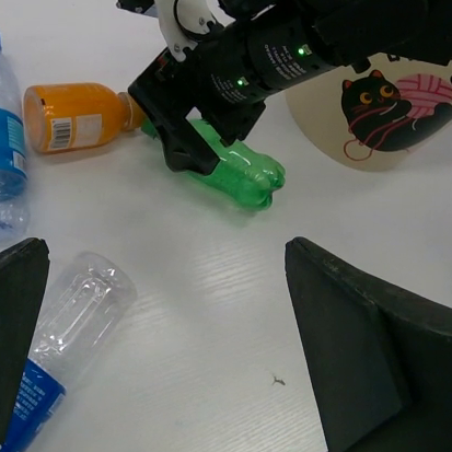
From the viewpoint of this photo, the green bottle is 17.4 inches away.
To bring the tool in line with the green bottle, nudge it right.
